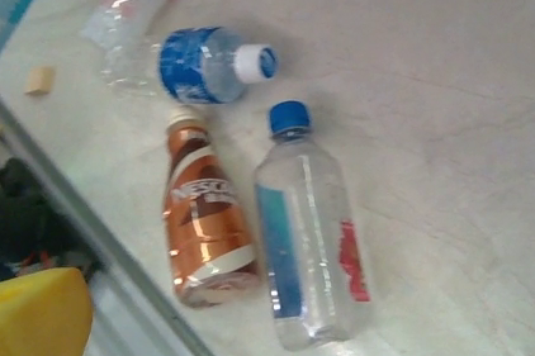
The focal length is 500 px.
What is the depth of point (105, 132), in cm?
50.3
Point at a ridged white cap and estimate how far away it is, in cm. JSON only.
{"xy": [254, 60], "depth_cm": 38.0}
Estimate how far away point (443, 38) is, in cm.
36.2
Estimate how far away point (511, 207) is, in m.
0.308
